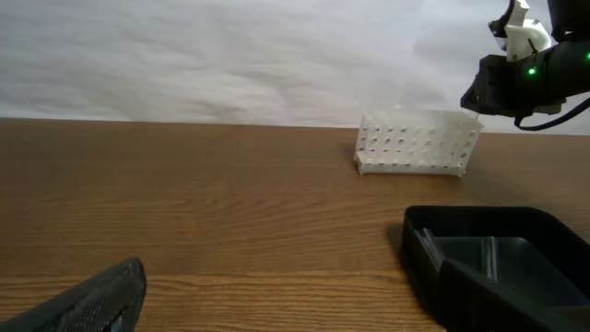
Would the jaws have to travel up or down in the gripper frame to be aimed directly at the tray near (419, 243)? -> Move down.
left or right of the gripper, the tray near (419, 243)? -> Going by the photo, right.
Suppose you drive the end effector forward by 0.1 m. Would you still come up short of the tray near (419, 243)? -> yep
